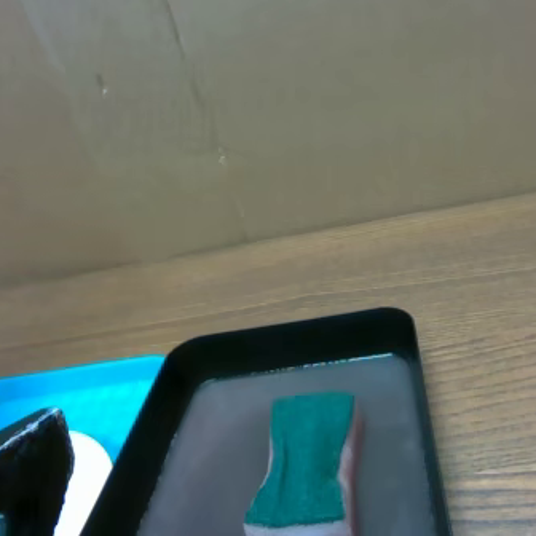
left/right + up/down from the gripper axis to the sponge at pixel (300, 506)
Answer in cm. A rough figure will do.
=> Move 1 centimetre to the left and 15 centimetres down.
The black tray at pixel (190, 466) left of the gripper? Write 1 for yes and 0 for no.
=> 1
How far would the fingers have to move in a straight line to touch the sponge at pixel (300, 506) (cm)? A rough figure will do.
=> 19 centimetres from the fingertips.
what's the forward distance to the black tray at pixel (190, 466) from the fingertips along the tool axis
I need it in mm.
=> Close to 175 millimetres.
